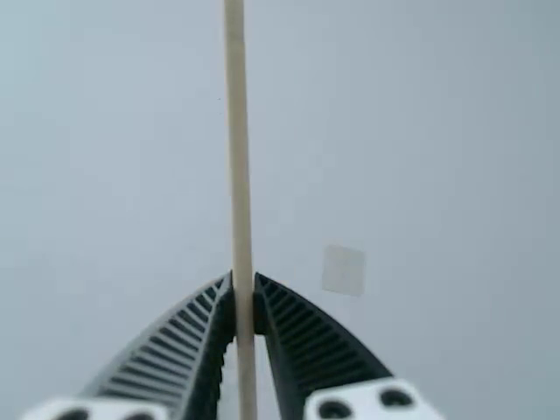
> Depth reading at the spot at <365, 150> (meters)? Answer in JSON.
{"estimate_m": 0.510}
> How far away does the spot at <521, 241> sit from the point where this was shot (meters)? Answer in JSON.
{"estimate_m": 0.541}
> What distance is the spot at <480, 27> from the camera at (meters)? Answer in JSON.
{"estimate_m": 0.545}
